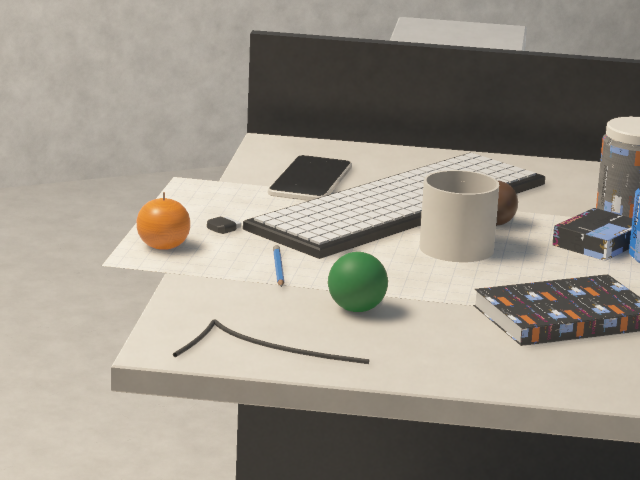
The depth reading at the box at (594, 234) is 2.34 metres.
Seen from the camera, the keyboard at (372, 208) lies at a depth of 2.42 metres.
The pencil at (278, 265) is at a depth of 2.25 metres.
